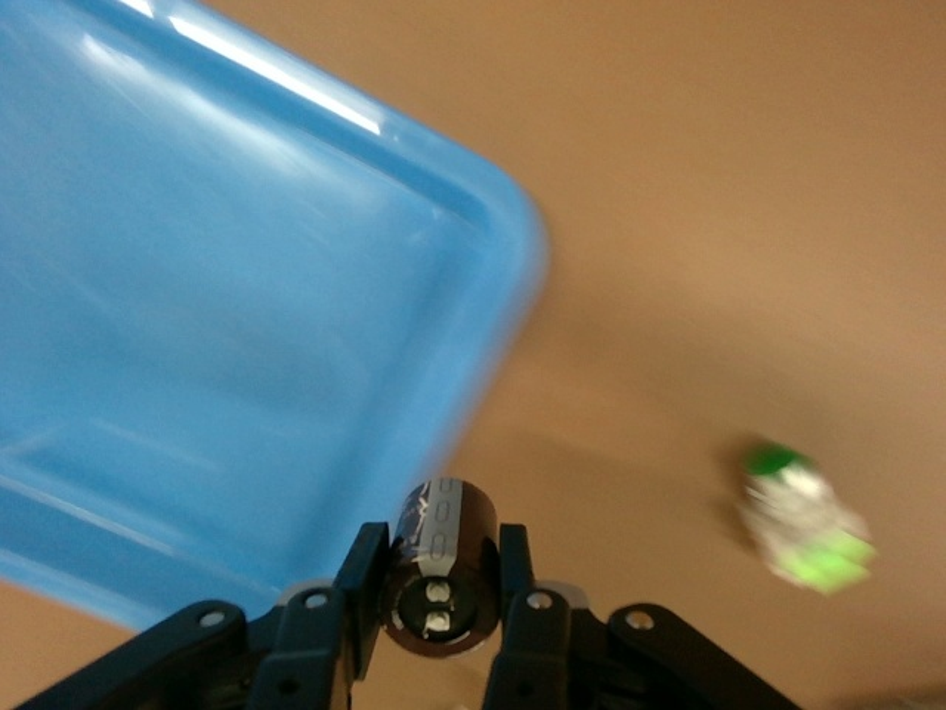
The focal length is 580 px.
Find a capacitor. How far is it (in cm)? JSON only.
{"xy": [441, 587], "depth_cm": 13.7}
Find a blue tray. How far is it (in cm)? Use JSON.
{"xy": [268, 284], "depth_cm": 25.6}
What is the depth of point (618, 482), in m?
0.287
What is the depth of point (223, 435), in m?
0.274
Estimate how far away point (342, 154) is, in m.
0.242
